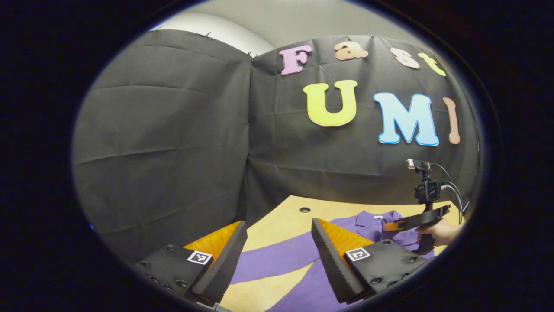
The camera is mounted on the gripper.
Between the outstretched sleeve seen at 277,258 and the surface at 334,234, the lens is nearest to the surface at 334,234.
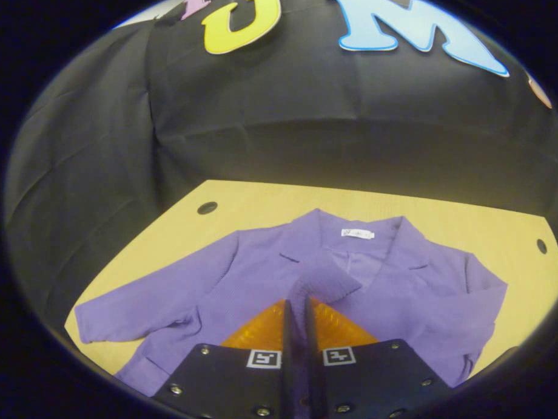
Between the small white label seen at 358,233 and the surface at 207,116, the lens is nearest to the small white label seen at 358,233.
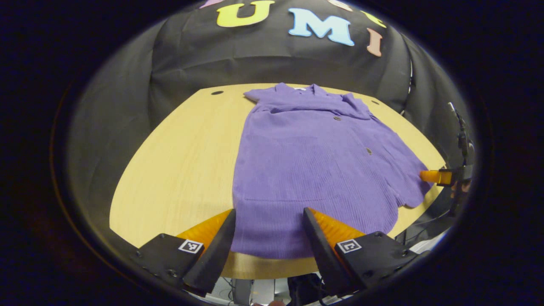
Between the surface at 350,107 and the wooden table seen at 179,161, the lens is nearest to the wooden table seen at 179,161.
